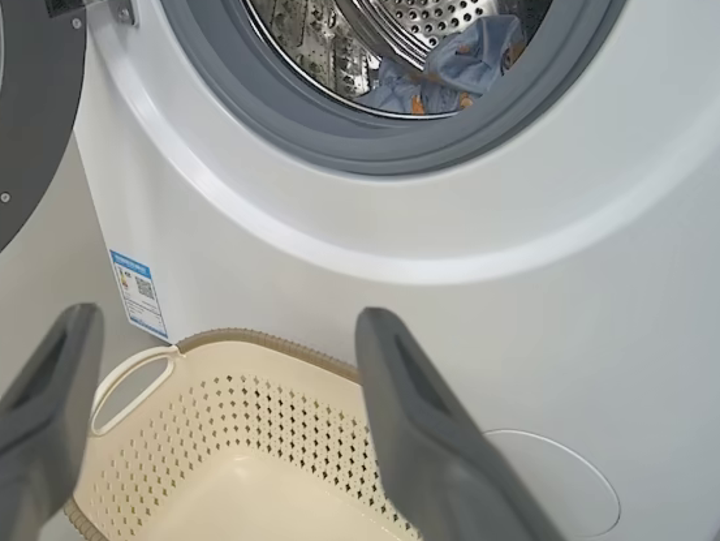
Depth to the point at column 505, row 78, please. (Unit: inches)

Close to 15 in.

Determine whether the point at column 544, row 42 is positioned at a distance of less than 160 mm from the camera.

no

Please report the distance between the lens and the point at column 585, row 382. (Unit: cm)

It's roughly 44 cm from the lens.

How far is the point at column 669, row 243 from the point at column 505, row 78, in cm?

They're about 12 cm apart.

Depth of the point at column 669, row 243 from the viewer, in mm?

Somewhere near 365 mm.

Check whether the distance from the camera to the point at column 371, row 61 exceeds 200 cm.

no

